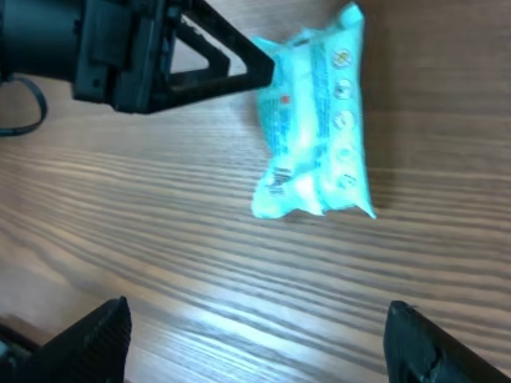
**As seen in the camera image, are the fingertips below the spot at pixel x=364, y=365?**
no

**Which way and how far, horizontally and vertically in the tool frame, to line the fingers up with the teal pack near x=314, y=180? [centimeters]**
3.5 to the right, 3.8 down

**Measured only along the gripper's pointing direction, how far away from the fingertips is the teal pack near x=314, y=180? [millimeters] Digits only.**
154

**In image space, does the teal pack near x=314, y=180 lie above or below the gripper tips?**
above

